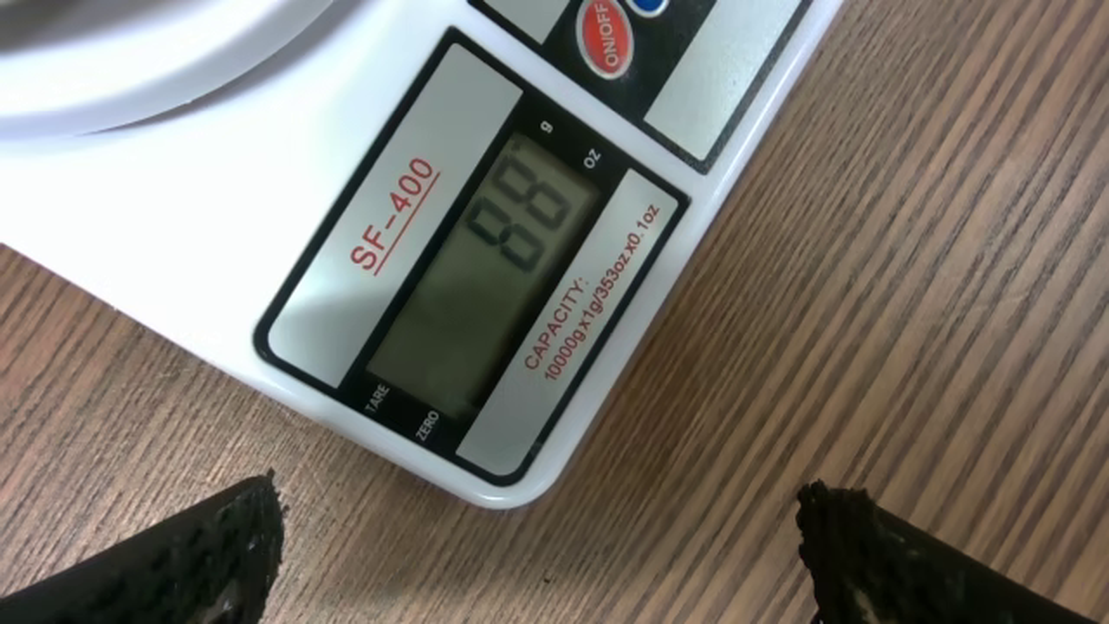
The span of the display along its longest direction is five centimetres.
The span of the display from edge to edge is two centimetres.
From the scale at column 399, row 226 to the red button at column 607, row 42 it is five centimetres.
From the viewpoint of this photo, the scale is ten centimetres away.
